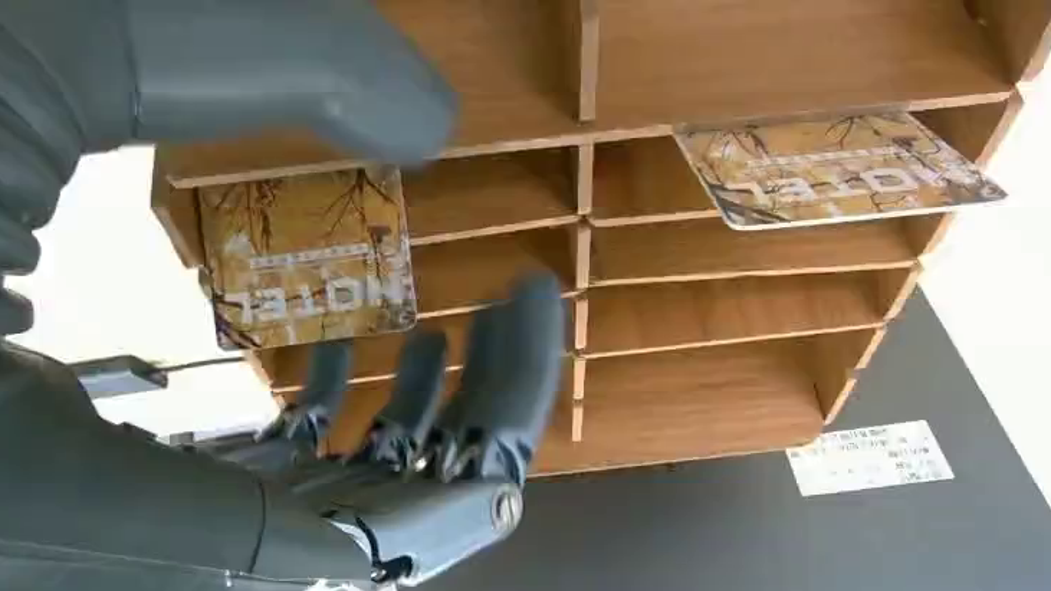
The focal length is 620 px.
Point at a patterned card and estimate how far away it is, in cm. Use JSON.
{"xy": [306, 240], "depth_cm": 15.8}
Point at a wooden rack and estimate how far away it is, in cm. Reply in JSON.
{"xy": [729, 319], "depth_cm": 19.9}
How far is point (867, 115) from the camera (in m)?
0.144
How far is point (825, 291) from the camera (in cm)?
19.8
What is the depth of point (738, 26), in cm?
15.5
